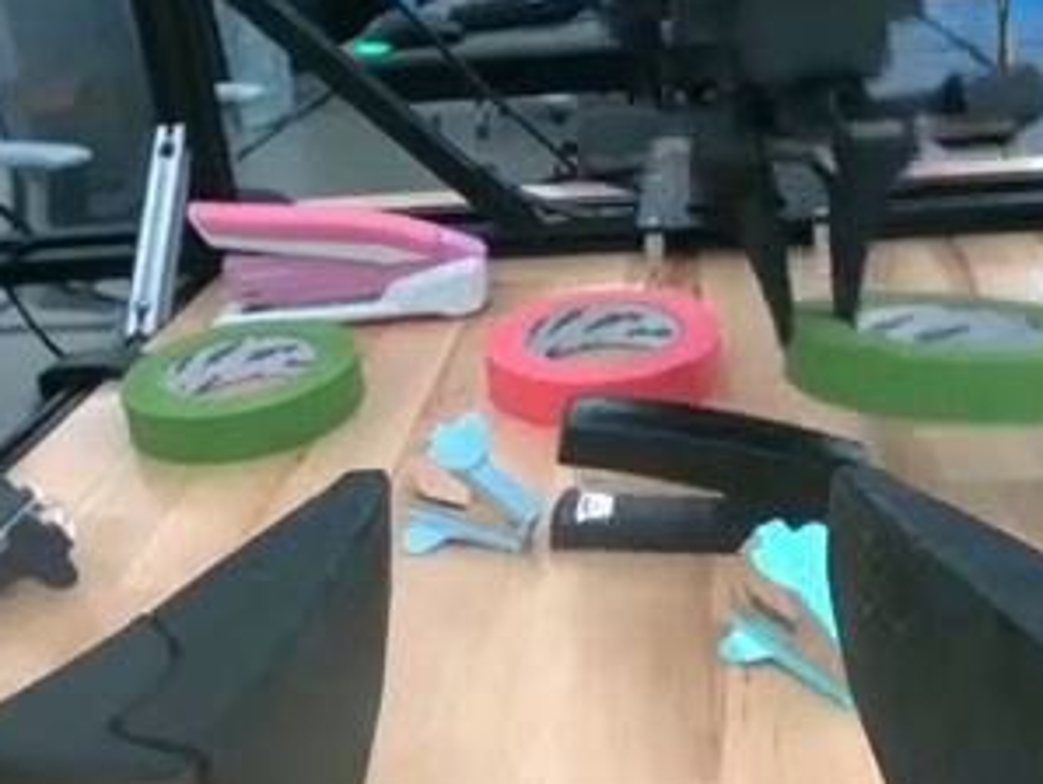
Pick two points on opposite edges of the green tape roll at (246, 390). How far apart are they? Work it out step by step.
Actual size ≈ 11.2 cm
Edges: (128, 414), (358, 368)
Apparent size = √((358 - 128)² + (414 - 368)²) = 235 px
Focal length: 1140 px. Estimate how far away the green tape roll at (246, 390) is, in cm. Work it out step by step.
Depth = focal length × actual size / apparent size = 1140 × 11.2 / 235 = 54.3 cm
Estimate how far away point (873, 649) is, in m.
0.095
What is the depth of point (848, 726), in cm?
33.5
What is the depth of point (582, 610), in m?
0.401
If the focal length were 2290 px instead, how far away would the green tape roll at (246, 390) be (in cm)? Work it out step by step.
Depth = focal length × actual size / apparent size = 2290 × 11.2 / 235 = 109.1 cm
